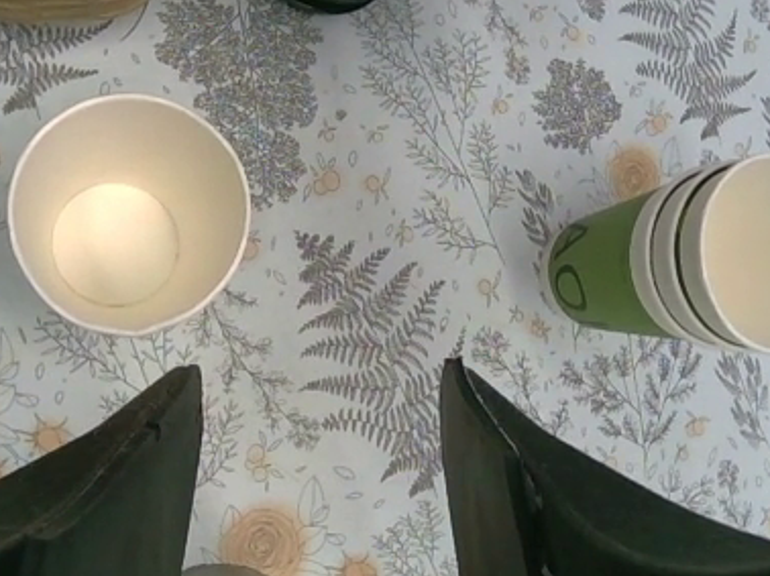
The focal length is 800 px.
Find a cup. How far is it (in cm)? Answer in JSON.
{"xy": [764, 233], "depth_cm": 34.8}
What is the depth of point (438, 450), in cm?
44.4
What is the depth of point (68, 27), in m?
0.395
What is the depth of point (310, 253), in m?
0.428
